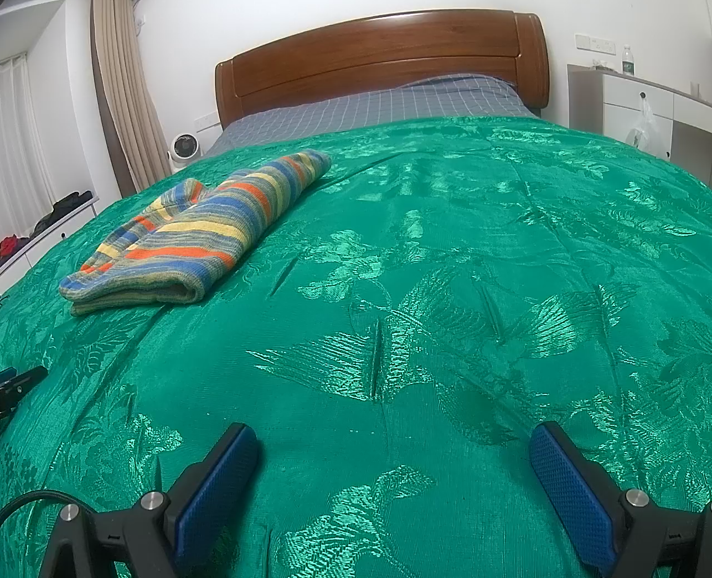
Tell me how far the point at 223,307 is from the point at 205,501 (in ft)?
0.389

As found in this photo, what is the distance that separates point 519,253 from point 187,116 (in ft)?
7.891

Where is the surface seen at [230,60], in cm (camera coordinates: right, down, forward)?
(-76.9, -135.7, 156.3)

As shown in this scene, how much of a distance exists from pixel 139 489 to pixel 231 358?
0.220 feet

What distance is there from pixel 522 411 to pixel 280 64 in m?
1.972

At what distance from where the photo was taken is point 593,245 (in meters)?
0.160

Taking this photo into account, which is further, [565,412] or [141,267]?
[141,267]

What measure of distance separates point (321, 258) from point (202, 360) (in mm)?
90

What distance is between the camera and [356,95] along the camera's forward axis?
1.368 m

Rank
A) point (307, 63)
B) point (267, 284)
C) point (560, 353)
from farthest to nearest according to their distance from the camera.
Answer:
point (307, 63) > point (267, 284) > point (560, 353)

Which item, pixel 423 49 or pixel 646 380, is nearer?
pixel 646 380

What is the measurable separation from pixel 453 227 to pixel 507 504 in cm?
16.6

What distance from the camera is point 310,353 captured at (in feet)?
0.422

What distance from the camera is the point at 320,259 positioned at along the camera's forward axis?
195mm

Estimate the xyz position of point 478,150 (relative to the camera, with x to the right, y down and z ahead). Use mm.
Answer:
(152, -184, 394)

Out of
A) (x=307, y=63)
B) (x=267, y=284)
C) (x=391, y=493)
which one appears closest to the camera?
(x=391, y=493)

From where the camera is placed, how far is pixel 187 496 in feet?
0.200

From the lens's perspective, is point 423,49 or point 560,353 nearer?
point 560,353

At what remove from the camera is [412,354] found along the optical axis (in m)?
0.119

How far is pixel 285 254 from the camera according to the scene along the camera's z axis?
210mm

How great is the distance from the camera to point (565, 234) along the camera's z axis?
17.5 cm

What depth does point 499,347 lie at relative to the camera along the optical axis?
113 mm

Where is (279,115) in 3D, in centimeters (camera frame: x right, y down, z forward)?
(-38.1, -83.4, 145.3)
